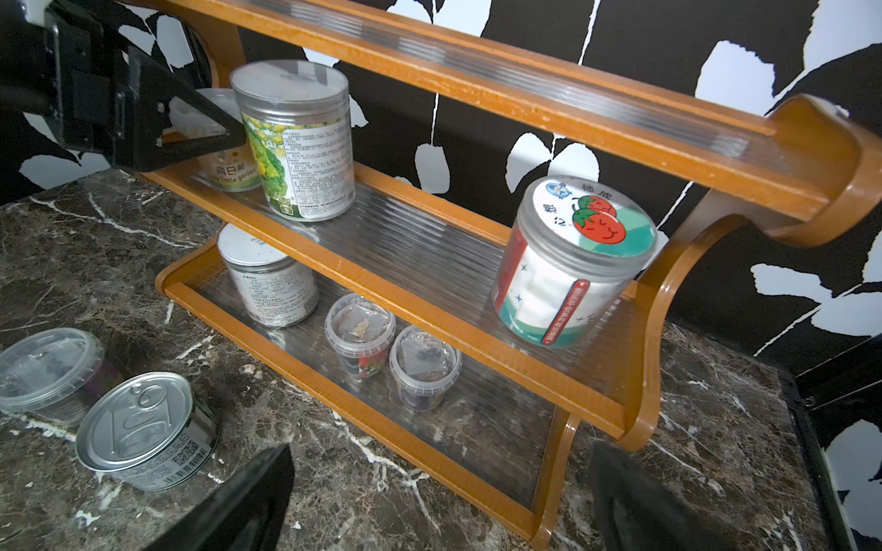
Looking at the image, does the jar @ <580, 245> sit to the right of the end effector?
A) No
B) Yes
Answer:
B)
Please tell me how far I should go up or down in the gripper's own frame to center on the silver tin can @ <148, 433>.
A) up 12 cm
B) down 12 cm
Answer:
B)
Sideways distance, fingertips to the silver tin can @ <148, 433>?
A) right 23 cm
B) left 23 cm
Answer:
B)
